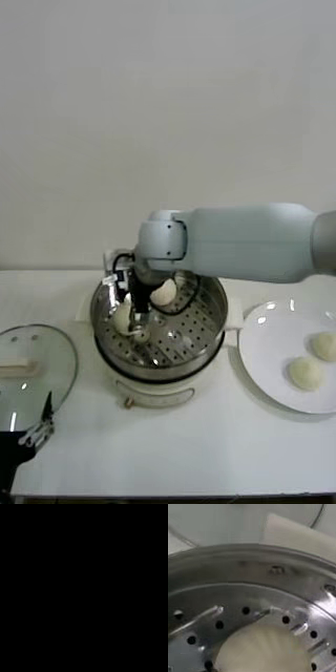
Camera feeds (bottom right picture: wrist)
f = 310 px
Pick the nearer of the spot at (x=178, y=522) and the spot at (x=171, y=653).
the spot at (x=171, y=653)

Give me the depth of the spot at (x=194, y=586). [inches]
9.9 in

Out of the spot at (x=324, y=504) and the spot at (x=199, y=656), which is closer in?
the spot at (x=199, y=656)

I want to know how far the spot at (x=319, y=636) is from the camera. [inches]
10.1 in

From the camera, how far is the spot at (x=332, y=609) (inches)?
9.9 in

What's the length of the vector from the spot at (x=178, y=522) to the spot at (x=194, y=586) (inches)?
7.5 in

